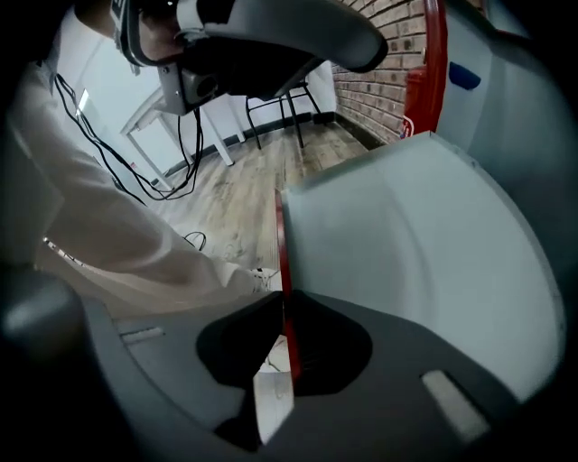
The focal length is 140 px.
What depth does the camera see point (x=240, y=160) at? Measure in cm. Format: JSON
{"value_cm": 98}
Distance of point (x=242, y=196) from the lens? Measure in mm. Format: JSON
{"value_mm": 674}
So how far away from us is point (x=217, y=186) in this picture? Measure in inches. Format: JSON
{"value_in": 33}
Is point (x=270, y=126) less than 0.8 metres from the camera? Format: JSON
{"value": false}
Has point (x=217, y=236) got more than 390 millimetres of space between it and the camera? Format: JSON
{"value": true}
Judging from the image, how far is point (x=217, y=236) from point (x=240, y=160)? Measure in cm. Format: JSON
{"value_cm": 71}
